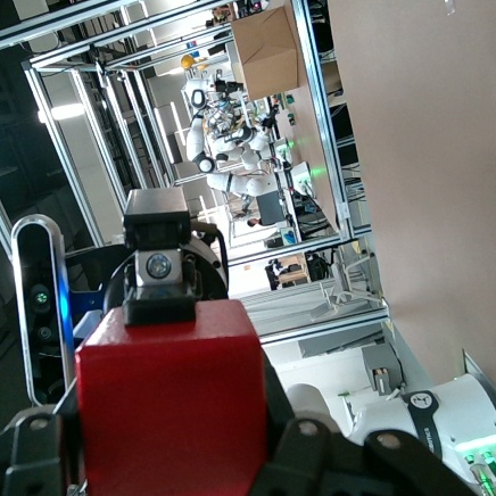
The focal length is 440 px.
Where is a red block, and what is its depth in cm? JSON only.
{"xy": [171, 393], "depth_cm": 11.9}
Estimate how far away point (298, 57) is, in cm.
202.7
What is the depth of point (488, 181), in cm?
61.8
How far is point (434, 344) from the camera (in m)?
1.068
